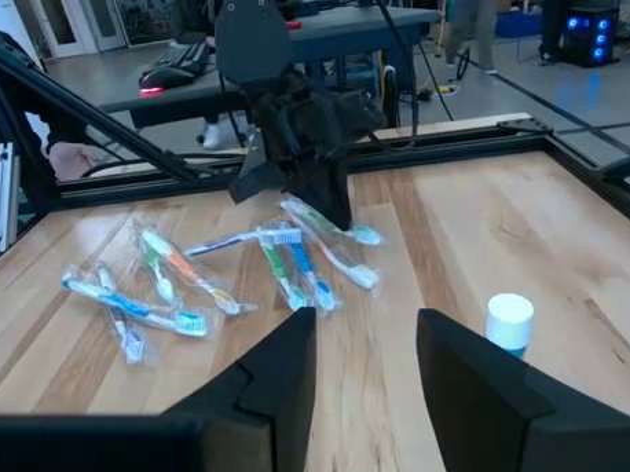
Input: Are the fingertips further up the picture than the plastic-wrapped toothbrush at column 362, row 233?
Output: No.
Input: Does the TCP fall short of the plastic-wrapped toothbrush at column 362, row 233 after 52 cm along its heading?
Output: no
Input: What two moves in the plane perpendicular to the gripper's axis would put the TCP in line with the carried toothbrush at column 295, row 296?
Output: Move 38 mm left and 128 mm down.
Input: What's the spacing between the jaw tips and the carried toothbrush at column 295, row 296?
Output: About 302 mm straight-line.
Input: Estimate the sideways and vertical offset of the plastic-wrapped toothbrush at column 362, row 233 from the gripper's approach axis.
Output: Shift 29 mm right and 100 mm down.
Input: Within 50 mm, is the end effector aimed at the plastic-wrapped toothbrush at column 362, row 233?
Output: no
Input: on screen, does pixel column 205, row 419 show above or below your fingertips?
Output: Pixel column 205, row 419 appears below the fingertips in the shot.
